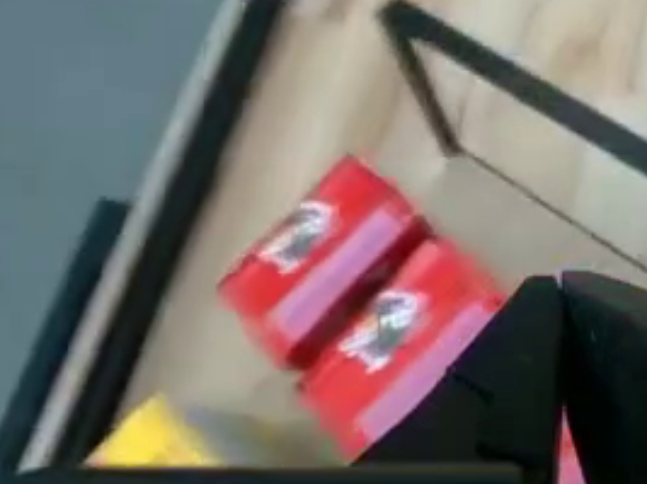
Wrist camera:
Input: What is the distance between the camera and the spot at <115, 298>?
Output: It's 48.9 cm away.
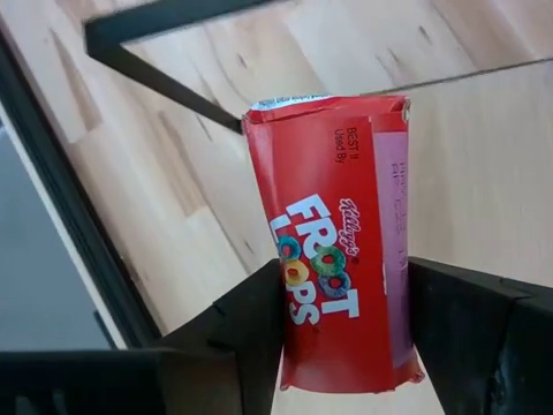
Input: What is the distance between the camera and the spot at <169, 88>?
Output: It's 17.3 cm away.
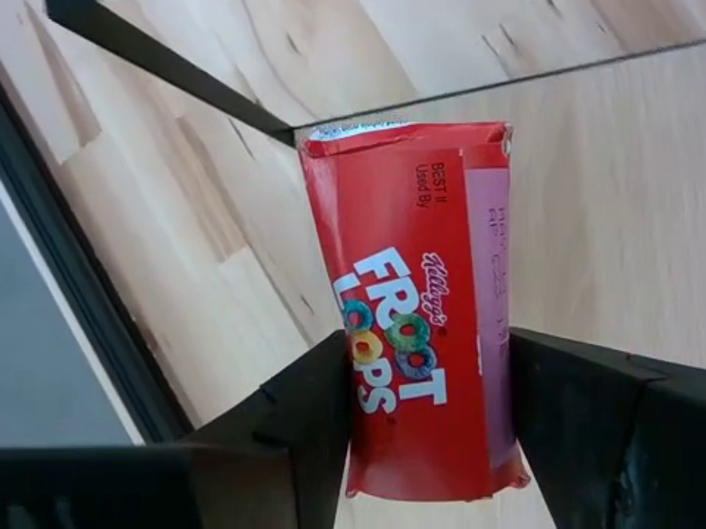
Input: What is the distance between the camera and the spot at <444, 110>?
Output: It's 21.8 cm away.
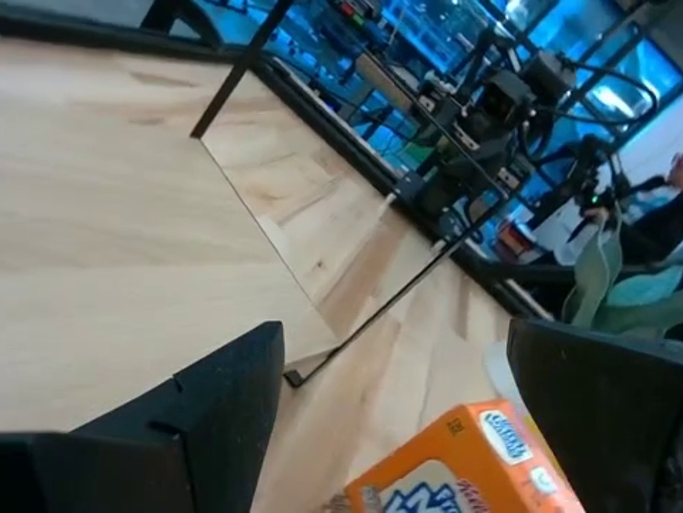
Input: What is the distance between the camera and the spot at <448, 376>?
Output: It's 44.8 cm away.
